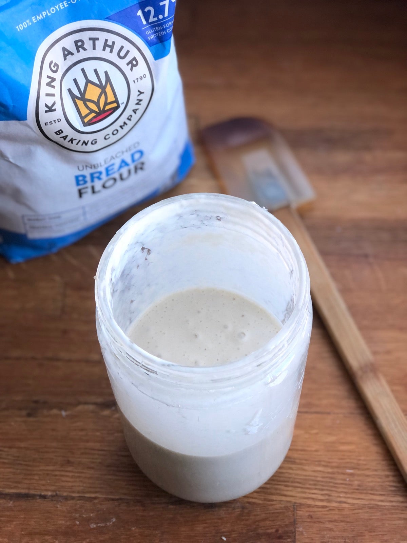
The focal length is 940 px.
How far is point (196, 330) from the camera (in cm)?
46.1
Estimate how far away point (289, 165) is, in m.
0.585
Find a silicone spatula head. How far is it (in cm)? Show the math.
Pixel: (256, 164)
Endpoints: (209, 126), (306, 203)
Size in pixels = √((306 - 209)² + (203 - 126)²) = 124 px
Actual size ≈ 7.8 cm
Distance = focal length × actual size / size in pixels = 940 × 7.8 / 124 = 59.1 cm
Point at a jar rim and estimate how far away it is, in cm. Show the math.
Pixel: (200, 372)
Endpoints: (97, 316), (308, 300)
Size in pixels = √((308 - 97)² + (316 - 300)²) = 212 px
Actual size ≈ 8.8 cm
Distance = focal length × actual size / size in pixels = 940 × 8.8 / 212 = 39.0 cm
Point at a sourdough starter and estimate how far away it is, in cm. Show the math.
Pixel: (198, 346)
Endpoints: (201, 289), (211, 499)
Size in pixels = √((211 - 201)² + (499 - 289)²) = 210 px
Actual size ≈ 10.3 cm
Distance = focal length × actual size / size in pixels = 940 × 10.3 / 210 = 46.1 cm
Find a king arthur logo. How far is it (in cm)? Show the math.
Pixel: (91, 85)
Endpoints: (60, 145), (120, 26)
Size in pixels = √((120 - 60)² + (145 - 26)²) = 133 px
Actual size ≈ 6.9 cm
Distance = focal length × actual size / size in pixels = 940 × 6.9 / 133 = 48.8 cm
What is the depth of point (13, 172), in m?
0.500
